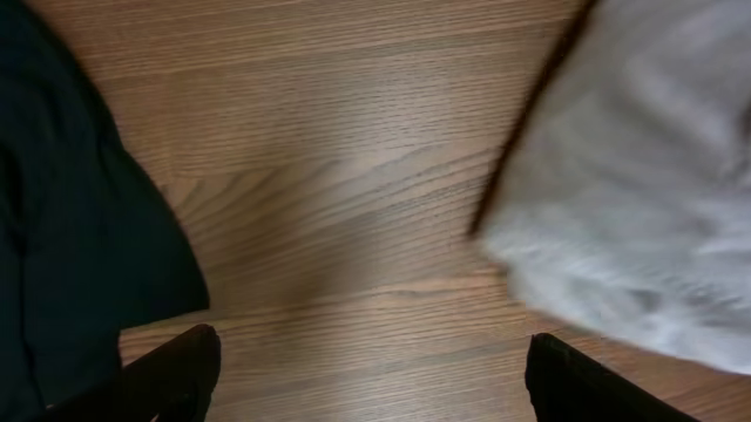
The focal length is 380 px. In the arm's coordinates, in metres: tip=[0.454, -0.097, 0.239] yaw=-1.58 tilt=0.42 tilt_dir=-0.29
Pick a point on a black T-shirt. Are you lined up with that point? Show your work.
Black T-shirt: pixel (70, 223)
Spot straight below the gripper: (342, 234)
Offset right in the picture ≈ -0.214 m
Offset up in the picture ≈ 0.011 m
Picture right, in the arm's axes = (cos(yaw), sin(yaw)) = (cos(-1.58), sin(-1.58)) = (-0.009, -1.000)
Picture up, in the arm's axes = (-sin(yaw), cos(yaw)) = (1.000, -0.009)
Move = offset right × picture right + offset up × picture up = -0.214 × (-0.009, -1.000) + 0.011 × (1.000, -0.009) = (0.013, 0.214) m
Goal = tip + move = (0.454, -0.097) + (0.013, 0.214) = (0.467, 0.117) m
Distance to move = √(0.013² + 0.214²) = 0.214 m
Lined up (within 0.02 m)? 0.214 ≥ 0.02, so no
